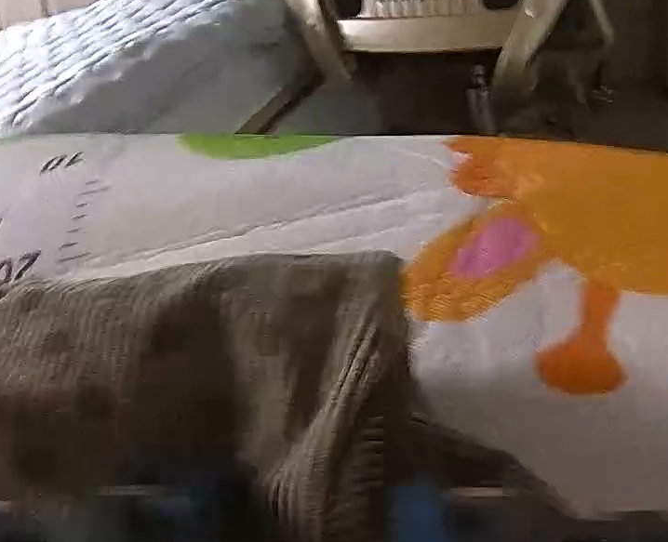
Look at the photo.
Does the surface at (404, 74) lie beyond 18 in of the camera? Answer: yep
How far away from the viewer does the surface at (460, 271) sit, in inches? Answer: roughly 10.1 in
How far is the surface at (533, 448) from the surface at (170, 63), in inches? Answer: roughly 31.0 in
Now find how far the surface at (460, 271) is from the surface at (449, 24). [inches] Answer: roughly 30.9 in
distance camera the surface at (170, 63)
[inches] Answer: roughly 33.6 in
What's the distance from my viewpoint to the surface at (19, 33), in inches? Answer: roughly 56.6 in
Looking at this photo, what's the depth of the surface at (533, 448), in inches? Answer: roughly 7.3 in
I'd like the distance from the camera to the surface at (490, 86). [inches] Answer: roughly 37.3 in
